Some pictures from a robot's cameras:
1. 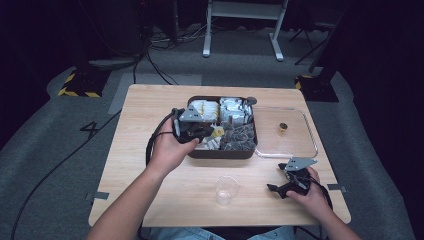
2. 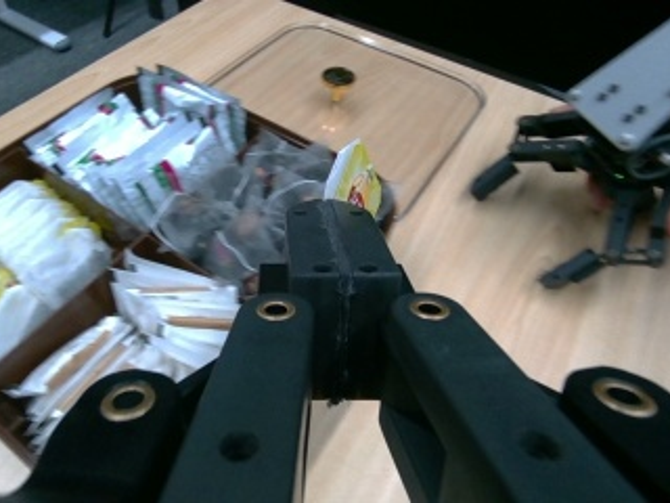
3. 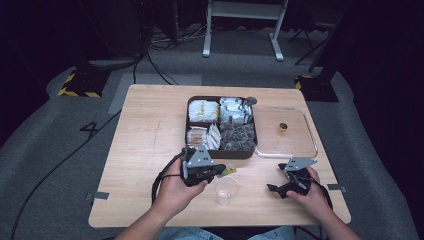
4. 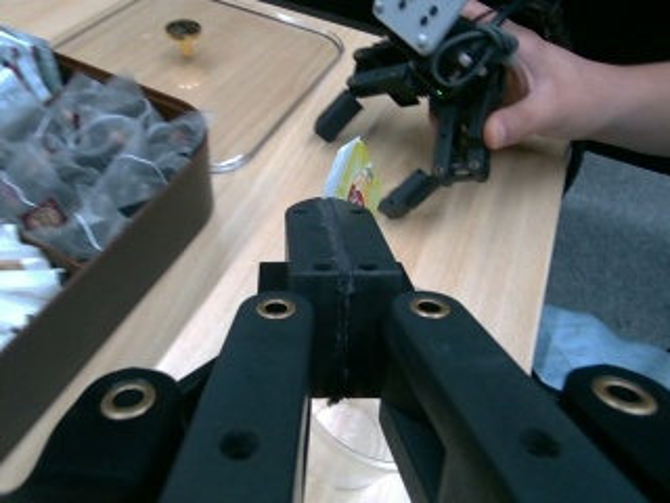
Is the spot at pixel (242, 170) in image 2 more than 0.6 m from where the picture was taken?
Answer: No
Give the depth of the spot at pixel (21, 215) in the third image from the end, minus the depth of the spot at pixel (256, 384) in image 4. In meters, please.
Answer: 0.227
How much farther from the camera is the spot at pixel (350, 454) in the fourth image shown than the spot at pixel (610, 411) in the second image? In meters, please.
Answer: 0.168
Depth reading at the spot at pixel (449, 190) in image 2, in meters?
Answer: 0.403
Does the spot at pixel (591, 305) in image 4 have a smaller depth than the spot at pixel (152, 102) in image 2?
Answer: No
